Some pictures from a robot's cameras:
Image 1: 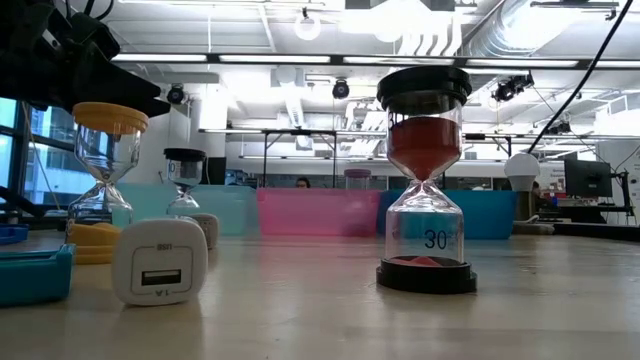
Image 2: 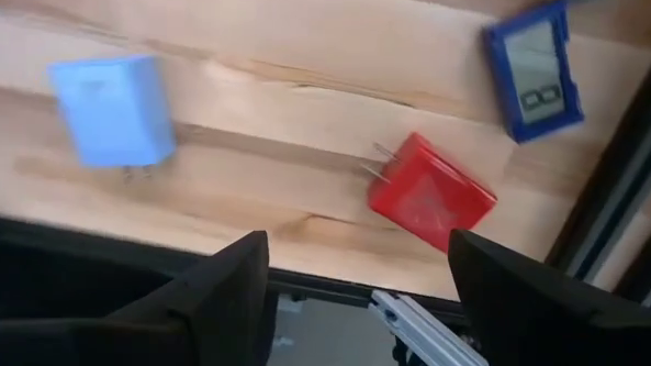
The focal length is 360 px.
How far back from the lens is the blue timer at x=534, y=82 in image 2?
About 18.7 cm
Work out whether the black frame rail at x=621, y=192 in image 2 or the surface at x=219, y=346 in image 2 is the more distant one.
The black frame rail at x=621, y=192 in image 2
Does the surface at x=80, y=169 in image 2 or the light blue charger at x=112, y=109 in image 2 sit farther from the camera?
The surface at x=80, y=169 in image 2
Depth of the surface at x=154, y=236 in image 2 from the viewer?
About 25.7 cm
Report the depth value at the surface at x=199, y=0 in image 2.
About 18.4 cm
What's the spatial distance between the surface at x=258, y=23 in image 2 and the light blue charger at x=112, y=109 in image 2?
About 8.7 cm
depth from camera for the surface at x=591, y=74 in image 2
About 18.5 cm
